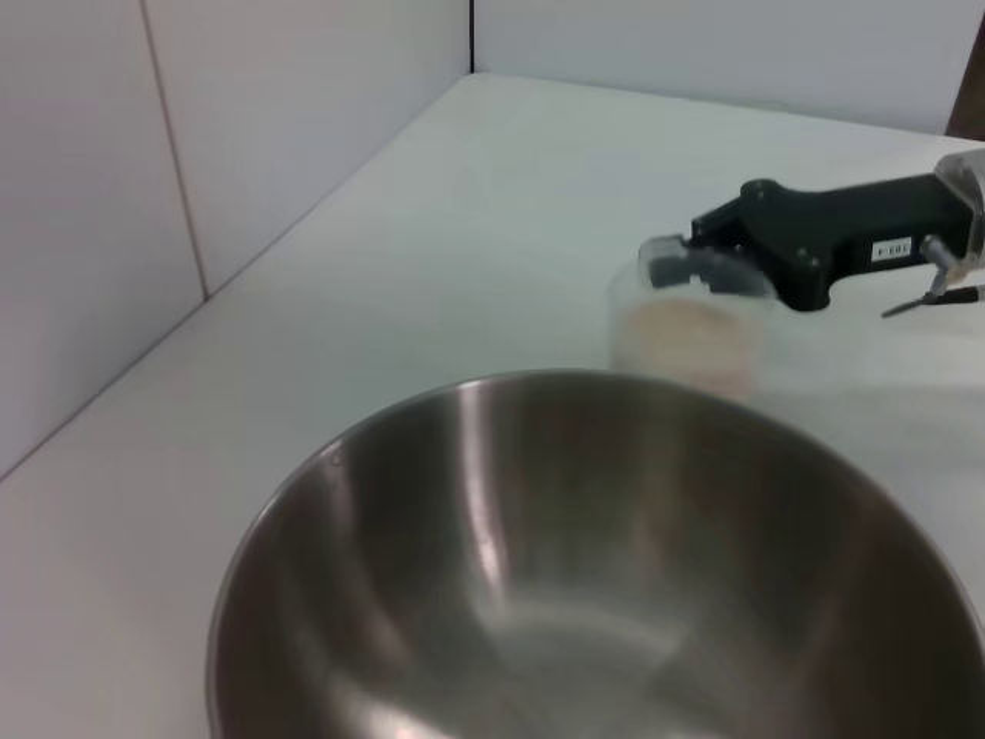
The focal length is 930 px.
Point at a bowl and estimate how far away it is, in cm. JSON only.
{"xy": [599, 585], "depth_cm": 38.7}
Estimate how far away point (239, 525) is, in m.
0.423
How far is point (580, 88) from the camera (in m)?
0.816
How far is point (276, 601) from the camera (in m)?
0.316
